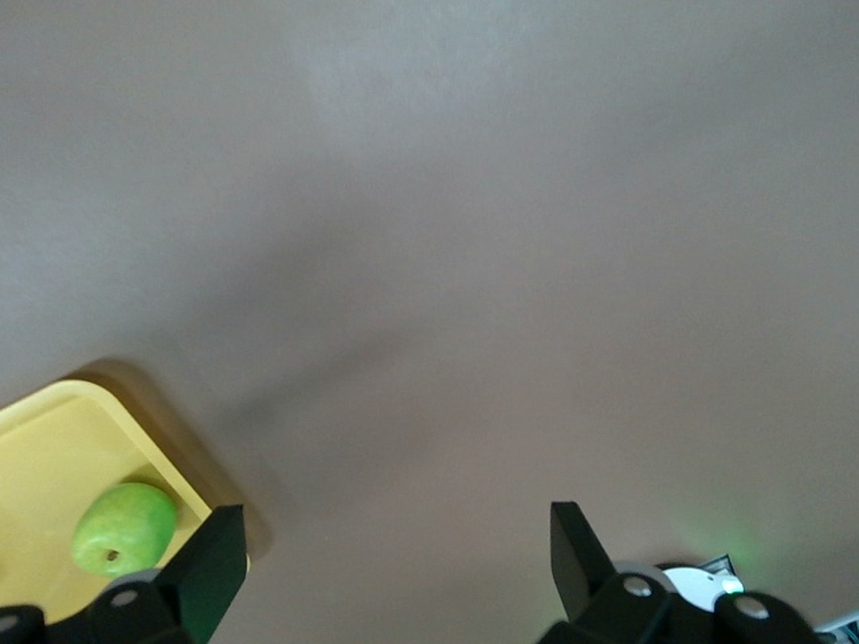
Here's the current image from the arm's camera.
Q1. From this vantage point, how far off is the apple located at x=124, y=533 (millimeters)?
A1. 440

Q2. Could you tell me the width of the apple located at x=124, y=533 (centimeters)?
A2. 7.4

